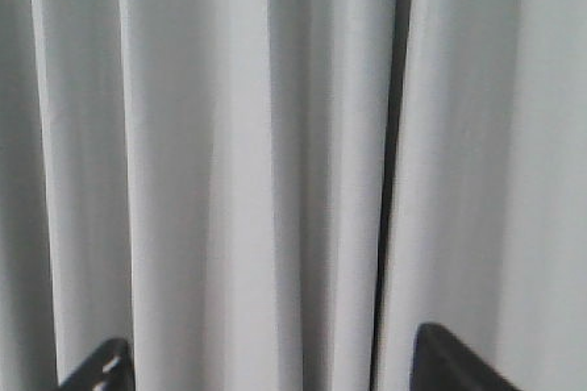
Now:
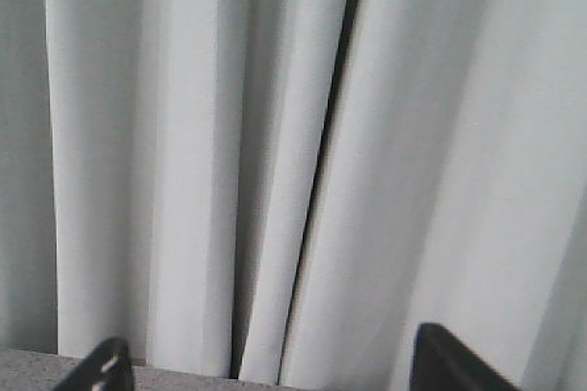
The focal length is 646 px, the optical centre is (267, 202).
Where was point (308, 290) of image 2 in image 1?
out of view
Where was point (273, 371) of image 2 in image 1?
out of view
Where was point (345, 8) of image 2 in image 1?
[382, 187]
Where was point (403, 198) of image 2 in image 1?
hidden
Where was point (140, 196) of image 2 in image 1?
[213, 372]
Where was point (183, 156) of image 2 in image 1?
[250, 329]
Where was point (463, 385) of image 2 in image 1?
on the gripper
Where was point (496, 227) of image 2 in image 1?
[560, 376]
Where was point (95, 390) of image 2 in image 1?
on the gripper
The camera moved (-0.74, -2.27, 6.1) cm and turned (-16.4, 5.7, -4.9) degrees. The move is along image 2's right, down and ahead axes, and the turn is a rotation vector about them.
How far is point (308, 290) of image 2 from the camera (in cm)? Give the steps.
In image 1: out of view, so can't triangulate
Estimated depth ≈ 63.1 cm
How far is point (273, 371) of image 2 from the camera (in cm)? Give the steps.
In image 1: out of view, so can't triangulate
Estimated depth ≈ 67.8 cm
